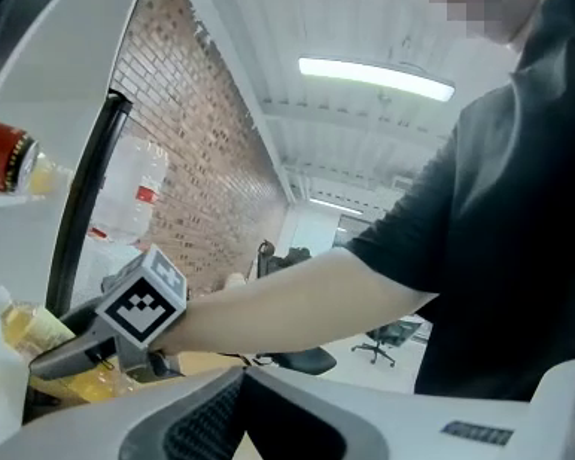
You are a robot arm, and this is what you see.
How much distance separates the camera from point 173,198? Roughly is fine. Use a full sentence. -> The camera is separated from point 173,198 by 158cm.
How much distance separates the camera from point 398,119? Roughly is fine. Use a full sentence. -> The camera is separated from point 398,119 by 256cm.
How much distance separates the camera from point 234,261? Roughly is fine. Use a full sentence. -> The camera is separated from point 234,261 by 319cm.
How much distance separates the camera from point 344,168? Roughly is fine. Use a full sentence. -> The camera is separated from point 344,168 by 420cm.
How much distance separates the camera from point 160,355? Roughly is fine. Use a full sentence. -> The camera is separated from point 160,355 by 21cm.
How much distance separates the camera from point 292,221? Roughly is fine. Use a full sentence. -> The camera is separated from point 292,221 by 479cm.
